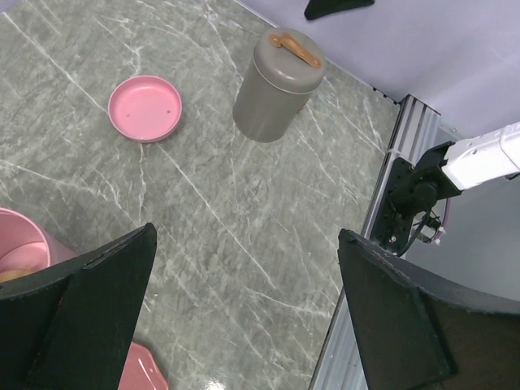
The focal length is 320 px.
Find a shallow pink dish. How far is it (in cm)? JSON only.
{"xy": [145, 107], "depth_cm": 51.7}
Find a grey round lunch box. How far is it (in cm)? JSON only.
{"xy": [276, 85], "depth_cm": 44.1}
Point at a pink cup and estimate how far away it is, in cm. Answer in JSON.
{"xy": [20, 240], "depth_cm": 38.2}
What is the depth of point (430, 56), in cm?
65.5
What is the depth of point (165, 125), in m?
0.52
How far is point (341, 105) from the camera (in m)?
0.67
